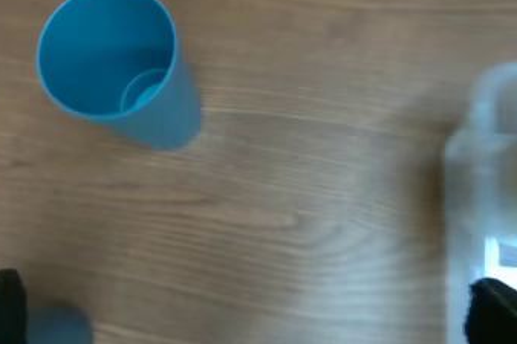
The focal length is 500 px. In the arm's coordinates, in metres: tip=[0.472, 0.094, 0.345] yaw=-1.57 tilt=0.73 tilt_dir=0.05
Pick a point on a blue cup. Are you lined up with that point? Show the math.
Blue cup: pixel (110, 69)
Where the gripper would land, going straight down: (268, 267)
Offset right in the picture ≈ -0.127 m
Offset up in the picture ≈ 0.154 m
Picture right, in the arm's axes = (cos(yaw), sin(yaw)) = (cos(-1.57), sin(-1.57)) = (0.001, -1.000)
Picture up, in the arm's axes = (-sin(yaw), cos(yaw)) = (1.000, 0.001)
Move = offset right · picture right + offset up · picture up = -0.127 · (0.001, -1.000) + 0.154 · (1.000, 0.001) = (0.154, 0.127) m
Goal = tip + move = (0.472, 0.094) + (0.154, 0.127) = (0.626, 0.221) m
Distance to move = √(0.154² + 0.127²) = 0.200 m
Lined up (within 0.02 m)? 0.200 ≥ 0.02, so no
